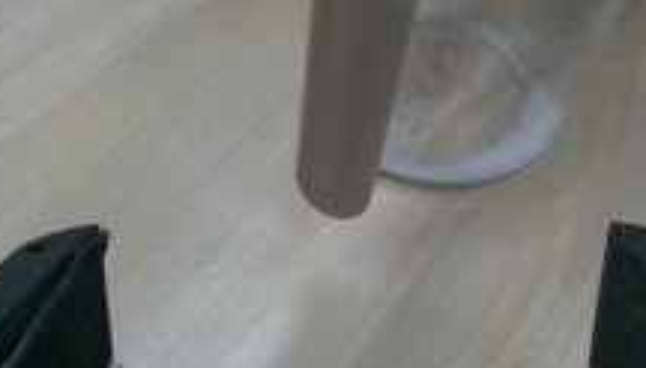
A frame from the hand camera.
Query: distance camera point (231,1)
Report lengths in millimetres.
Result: 231 mm
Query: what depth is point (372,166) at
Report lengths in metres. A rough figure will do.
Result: 0.13 m
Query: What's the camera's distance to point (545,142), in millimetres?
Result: 186 mm
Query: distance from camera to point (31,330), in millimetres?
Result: 71 mm
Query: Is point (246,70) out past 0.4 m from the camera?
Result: no
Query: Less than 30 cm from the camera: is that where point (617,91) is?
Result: yes
